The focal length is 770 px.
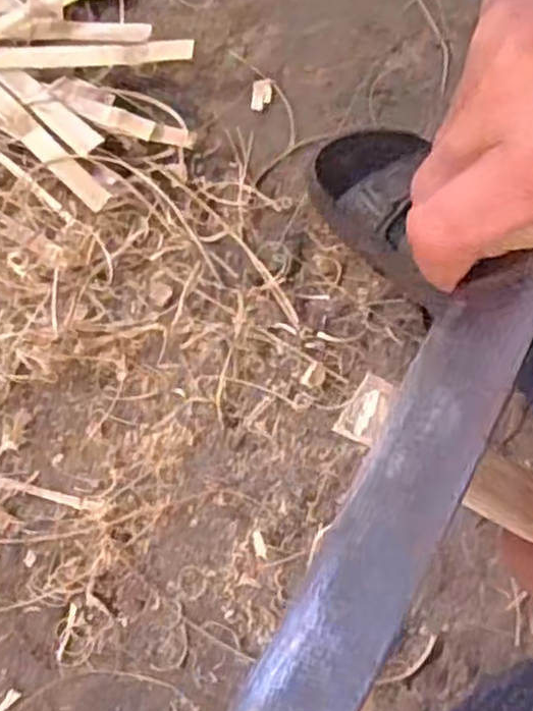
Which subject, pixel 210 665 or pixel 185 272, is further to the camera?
pixel 185 272

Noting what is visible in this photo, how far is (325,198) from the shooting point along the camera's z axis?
586 millimetres

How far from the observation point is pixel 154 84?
0.658m

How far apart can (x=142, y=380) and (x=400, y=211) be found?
0.226 meters

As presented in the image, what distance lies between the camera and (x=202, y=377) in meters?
0.574

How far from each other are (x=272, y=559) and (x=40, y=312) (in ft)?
0.837

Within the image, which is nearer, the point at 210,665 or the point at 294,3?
the point at 210,665

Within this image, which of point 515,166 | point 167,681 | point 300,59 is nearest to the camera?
point 515,166

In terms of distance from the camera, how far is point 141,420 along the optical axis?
1.862ft

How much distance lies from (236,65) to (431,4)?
0.590ft

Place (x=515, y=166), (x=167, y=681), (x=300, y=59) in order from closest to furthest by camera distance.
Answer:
(x=515, y=166), (x=167, y=681), (x=300, y=59)

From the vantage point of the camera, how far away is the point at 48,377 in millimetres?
567

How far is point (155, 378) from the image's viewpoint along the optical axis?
22.65 inches

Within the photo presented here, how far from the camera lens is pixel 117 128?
0.606 metres

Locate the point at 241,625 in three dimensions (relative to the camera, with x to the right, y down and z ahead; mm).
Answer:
(-19, 191, 537)

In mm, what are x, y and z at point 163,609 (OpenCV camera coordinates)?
(-74, 181, 537)

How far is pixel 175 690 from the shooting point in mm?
521

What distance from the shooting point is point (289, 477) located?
1.846 feet

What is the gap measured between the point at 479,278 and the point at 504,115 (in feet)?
0.144

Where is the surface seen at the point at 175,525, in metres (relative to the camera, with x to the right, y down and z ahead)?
(-0.067, 0.124, 0.550)

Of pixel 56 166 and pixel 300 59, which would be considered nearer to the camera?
pixel 56 166

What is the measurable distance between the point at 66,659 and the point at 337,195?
389 millimetres

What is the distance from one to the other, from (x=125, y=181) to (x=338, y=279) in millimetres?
185
